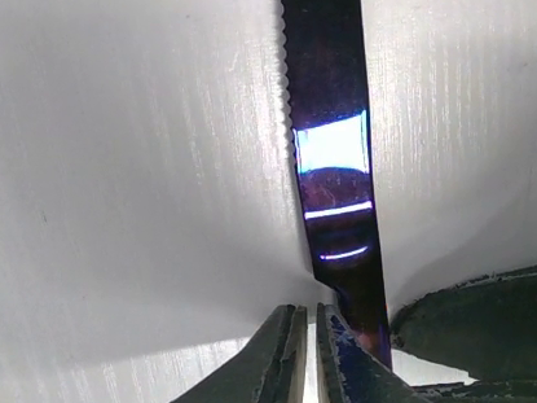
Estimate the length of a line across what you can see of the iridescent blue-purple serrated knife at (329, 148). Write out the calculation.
Physical span ~ 1.8 cm
Endpoints: (297, 151), (369, 145)
Apparent span = sqrt((369 - 297)**2 + (151 - 145)**2) = 72 px
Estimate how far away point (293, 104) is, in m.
0.134
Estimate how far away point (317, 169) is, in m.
0.140
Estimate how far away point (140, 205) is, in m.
0.136
